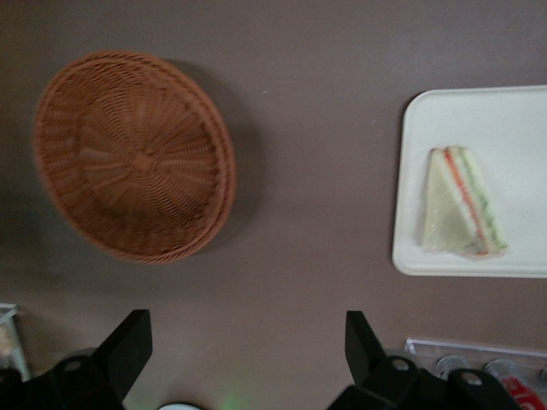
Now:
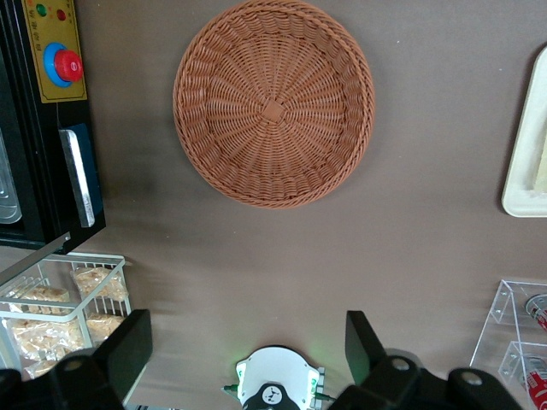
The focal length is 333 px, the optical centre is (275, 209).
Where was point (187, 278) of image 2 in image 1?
[83, 329]
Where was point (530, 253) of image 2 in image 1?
[432, 311]
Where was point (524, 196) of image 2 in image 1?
[417, 252]
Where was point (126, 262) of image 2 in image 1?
[17, 312]
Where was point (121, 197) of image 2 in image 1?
[7, 245]
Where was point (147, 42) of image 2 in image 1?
[13, 89]
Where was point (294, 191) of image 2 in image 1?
[169, 245]
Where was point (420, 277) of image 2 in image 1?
[322, 334]
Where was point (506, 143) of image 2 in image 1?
[390, 196]
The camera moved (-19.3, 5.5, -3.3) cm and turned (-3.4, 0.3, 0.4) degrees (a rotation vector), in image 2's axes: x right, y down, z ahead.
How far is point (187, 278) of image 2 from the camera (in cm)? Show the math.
Match in image 1: (83, 329)
Lens distortion: small
Without the rotation = (83, 329) rotated by (3.4, -0.3, -0.4) degrees = (85, 309)
Parallax in x = 85 - 187 = -102 px
Pixels from centre = 85 - 275 = -190 px
Depth = (focal length * move right - pixels from centre * move ahead) / parallax = (333 * (-19.3) - (-190) * (-3.3)) / (-102) = (-6426.9 - 627) / (-102) = -7053.9 / (-102) = 69.2 cm
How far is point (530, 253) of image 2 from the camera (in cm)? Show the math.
Match in image 1: (432, 311)
Lens distortion: small
Without the rotation = (432, 311) rotated by (3.4, -0.3, -0.4) degrees = (428, 288)
Parallax in x = 428 - 530 = -102 px
Pixels from centre = 428 - 275 = 153 px
Depth = (focal length * move right - pixels from centre * move ahead) / parallax = (333 * (-19.3) - 153 * (-3.3)) / (-102) = (-6426.9 - (-504.9)) / (-102) = -5922 / (-102) = 58.1 cm
